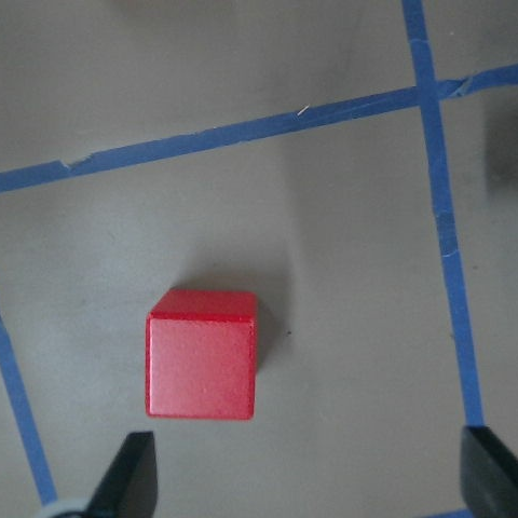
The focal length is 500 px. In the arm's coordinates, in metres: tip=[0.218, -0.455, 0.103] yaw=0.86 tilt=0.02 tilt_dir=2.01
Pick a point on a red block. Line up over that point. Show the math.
Red block: at (202, 362)
Where the gripper would land: (288, 344)
Error right in the picture: about -0.041 m
Error up in the picture: about 0.006 m, ignoring height (the point only appears below the landing spot because of the viewpoint)
Picture right, in the arm's axes = (cos(yaw), sin(yaw)) = (cos(0.86), sin(0.86)) = (0.652, 0.758)
Picture up, in the arm's axes = (-sin(yaw), cos(yaw)) = (-0.758, 0.652)
Move = error right * picture right + error up * picture up = -0.041 * (0.652, 0.758) + 0.006 * (-0.758, 0.652) = (-0.031, -0.027) m
New position = tip + move = (0.218, -0.455) + (-0.031, -0.027) = (0.187, -0.482) m
Distance to move = sqrt((-0.031)^2 + (-0.027)^2) = 0.041 m
Lined up before the move (within 0.02 m)? 0.041 >= 0.02, so no
